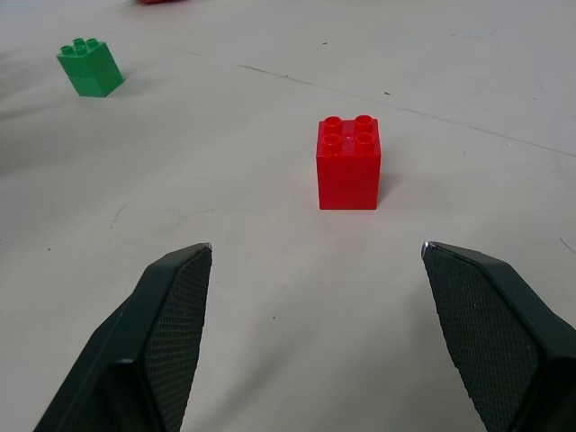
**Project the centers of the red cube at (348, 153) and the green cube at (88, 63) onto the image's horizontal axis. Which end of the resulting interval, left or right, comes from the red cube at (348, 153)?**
right

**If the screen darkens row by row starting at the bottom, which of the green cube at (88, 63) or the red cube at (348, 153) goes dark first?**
the red cube

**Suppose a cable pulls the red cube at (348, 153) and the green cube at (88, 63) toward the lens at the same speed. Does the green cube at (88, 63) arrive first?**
no

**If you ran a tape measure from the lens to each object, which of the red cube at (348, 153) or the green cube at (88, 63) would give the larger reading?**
the green cube

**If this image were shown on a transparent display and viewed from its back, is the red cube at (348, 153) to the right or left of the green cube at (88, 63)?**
left

